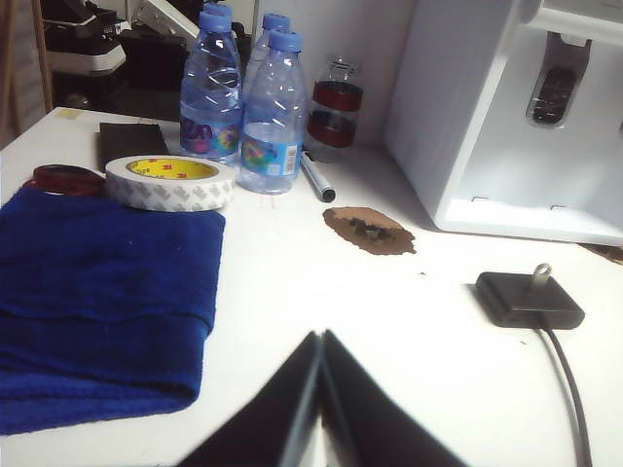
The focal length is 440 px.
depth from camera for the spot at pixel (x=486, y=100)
Around 40.2 cm
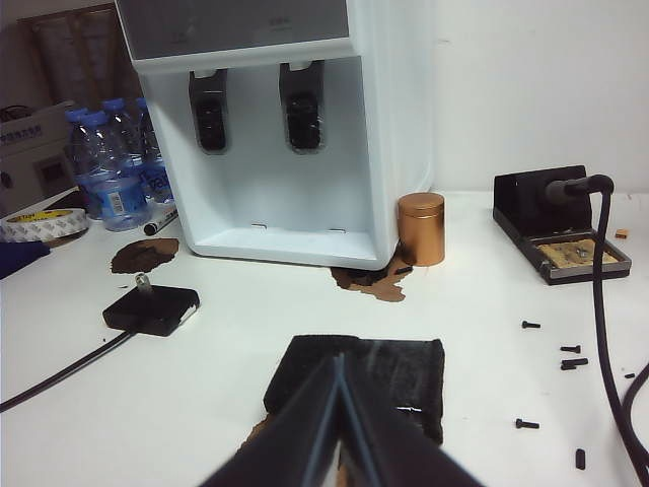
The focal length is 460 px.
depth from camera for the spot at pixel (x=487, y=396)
Around 31.2 cm
